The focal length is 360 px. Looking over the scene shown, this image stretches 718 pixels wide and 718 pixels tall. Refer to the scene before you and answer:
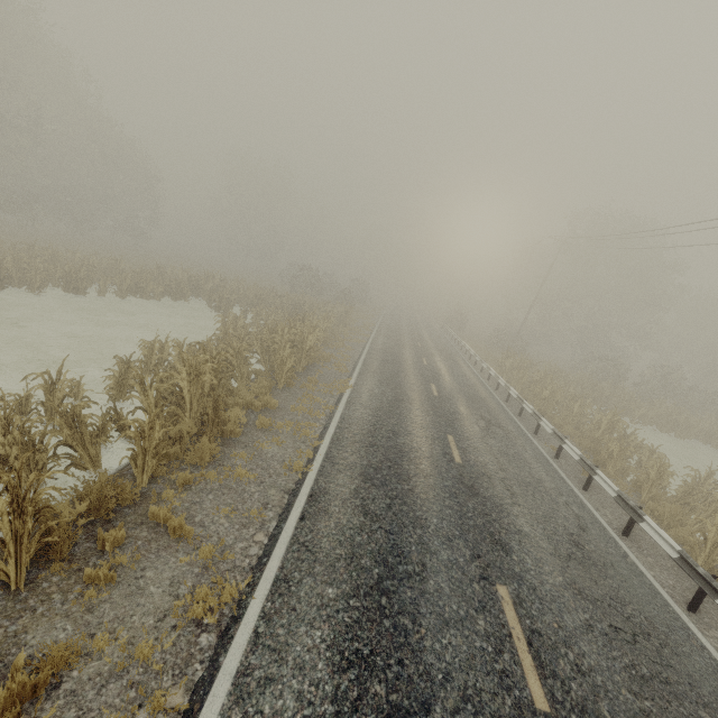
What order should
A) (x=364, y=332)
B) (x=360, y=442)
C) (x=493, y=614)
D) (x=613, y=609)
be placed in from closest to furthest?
(x=493, y=614) → (x=613, y=609) → (x=360, y=442) → (x=364, y=332)

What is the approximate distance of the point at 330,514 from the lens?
21.9 feet

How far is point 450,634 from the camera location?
4.85 meters

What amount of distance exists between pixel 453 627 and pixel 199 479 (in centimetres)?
496

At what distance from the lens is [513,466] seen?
1063 centimetres

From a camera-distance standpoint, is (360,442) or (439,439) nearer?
(360,442)

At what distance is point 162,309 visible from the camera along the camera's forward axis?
70.9 feet

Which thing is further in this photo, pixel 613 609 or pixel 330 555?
pixel 613 609

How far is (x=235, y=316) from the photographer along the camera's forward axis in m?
19.1

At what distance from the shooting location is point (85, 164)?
33250mm

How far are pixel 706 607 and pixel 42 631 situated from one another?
1105 cm

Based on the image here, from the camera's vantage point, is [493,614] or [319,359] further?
[319,359]

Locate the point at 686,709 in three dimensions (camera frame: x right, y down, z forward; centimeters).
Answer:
(429, 460, 471)

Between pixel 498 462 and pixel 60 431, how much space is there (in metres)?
10.6

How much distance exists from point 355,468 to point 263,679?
4.68m

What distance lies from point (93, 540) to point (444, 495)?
6.49m

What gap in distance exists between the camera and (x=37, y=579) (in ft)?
14.6

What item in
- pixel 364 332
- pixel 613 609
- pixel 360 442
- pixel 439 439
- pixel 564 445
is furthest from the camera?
pixel 364 332

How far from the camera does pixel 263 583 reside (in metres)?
5.00
